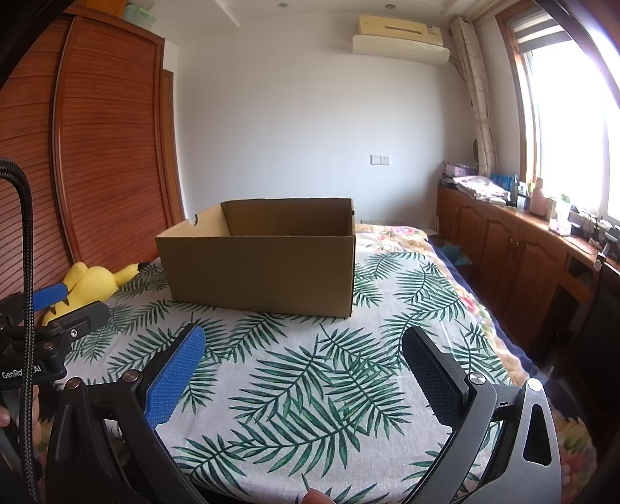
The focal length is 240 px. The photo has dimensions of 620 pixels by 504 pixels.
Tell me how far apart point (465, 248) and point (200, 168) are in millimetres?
2486

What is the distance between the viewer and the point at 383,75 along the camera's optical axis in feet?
5.186

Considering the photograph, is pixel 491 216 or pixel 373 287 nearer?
pixel 373 287

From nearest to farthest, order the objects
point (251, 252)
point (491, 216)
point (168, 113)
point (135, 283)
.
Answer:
point (251, 252), point (135, 283), point (491, 216), point (168, 113)

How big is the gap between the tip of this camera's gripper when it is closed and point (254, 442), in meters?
0.142

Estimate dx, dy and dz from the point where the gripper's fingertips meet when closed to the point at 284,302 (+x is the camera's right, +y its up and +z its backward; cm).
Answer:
(-2.8, -2.7, -20.2)

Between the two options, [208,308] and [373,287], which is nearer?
[208,308]

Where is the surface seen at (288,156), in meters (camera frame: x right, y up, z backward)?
(-0.136, 0.901, -1.998)

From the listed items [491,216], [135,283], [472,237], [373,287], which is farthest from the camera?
[472,237]

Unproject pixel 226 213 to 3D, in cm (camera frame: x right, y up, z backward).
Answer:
(-18.3, 10.3, -53.9)

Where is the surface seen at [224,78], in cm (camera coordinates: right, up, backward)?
(-74.2, 168.5, -169.4)

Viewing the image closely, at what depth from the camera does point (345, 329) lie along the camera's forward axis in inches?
12.05

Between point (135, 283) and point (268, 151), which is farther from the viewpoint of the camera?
point (268, 151)

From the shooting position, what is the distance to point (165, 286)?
1.393ft

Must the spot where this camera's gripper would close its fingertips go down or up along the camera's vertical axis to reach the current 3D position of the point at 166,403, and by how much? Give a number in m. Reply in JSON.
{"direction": "down", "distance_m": 0.018}

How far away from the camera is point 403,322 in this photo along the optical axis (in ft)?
1.005

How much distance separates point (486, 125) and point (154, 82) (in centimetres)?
237.6

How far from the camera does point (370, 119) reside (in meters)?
1.782

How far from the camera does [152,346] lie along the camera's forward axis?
0.897 feet

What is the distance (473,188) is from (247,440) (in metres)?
1.829

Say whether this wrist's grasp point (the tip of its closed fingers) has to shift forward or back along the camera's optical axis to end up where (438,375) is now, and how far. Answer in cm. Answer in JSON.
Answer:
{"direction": "back", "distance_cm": 5.8}

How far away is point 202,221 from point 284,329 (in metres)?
0.290

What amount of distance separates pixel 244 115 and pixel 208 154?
1.683ft

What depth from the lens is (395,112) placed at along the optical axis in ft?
5.649

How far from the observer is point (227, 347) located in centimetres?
28.2

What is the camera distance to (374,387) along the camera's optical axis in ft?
0.710

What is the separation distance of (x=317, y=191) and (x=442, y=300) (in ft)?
6.230
